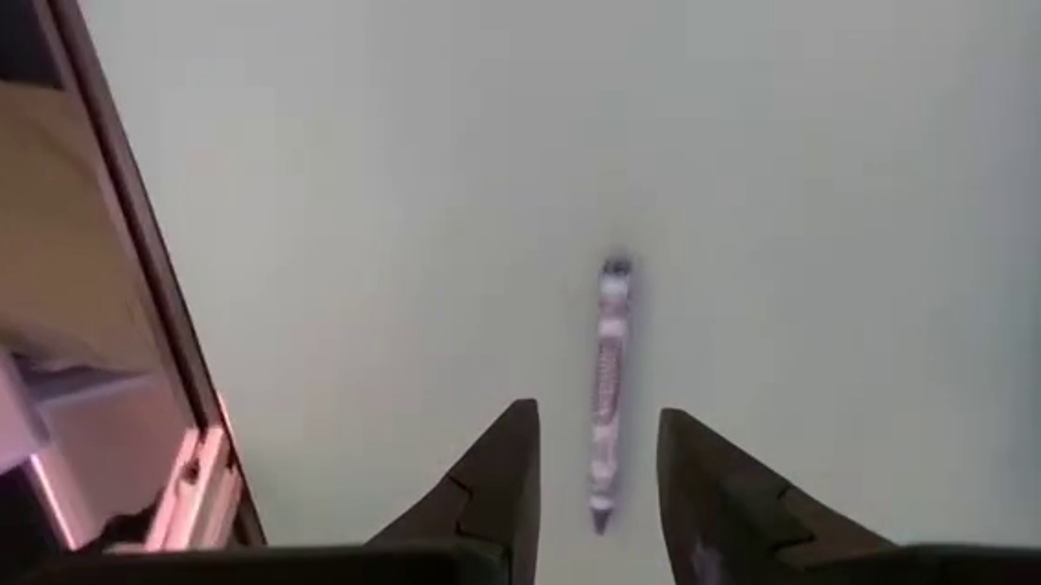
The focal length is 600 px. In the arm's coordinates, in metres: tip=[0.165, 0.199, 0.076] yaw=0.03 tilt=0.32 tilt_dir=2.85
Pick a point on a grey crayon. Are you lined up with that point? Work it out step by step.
Grey crayon: at (606, 389)
Where the gripper would land: (661, 336)
Error right in the picture ≈ -0.017 m
Error up in the picture ≈ -0.019 m
Picture right, in the arm's axes = (cos(yaw), sin(yaw)) = (cos(0.03), sin(0.03)) = (1.000, 0.030)
Picture up, in the arm's axes = (-sin(yaw), cos(yaw)) = (-0.030, 1.000)
Move = error right * picture right + error up * picture up = -0.017 * (1.000, 0.030) + (-0.019) * (-0.030, 1.000) = (-0.016, -0.020) m
New position = tip + move = (0.165, 0.199) + (-0.016, -0.020) = (0.149, 0.179) m
Distance to move = sqrt((-0.016)^2 + (-0.020)^2) = 0.026 m
Lined up (within 0.02 m)? 0.026 >= 0.02, so no
